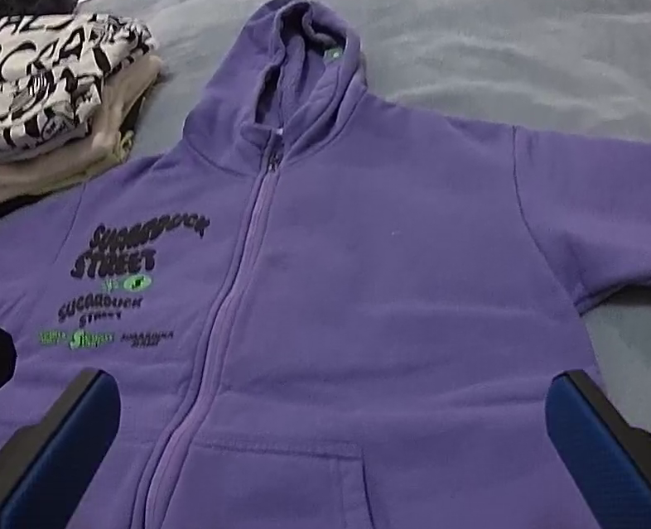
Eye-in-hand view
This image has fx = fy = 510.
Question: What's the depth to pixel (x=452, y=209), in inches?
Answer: 15.1 inches

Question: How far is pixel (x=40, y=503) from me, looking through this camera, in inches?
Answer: 2.8 inches

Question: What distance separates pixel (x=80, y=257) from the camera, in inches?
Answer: 18.4 inches

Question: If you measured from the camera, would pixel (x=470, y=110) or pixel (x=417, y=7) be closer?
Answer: Pixel (x=470, y=110)

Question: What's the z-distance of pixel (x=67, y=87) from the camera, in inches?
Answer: 20.5 inches

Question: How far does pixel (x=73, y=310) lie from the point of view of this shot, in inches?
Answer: 16.5 inches

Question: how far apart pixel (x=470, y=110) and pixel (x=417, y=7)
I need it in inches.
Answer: 10.9 inches

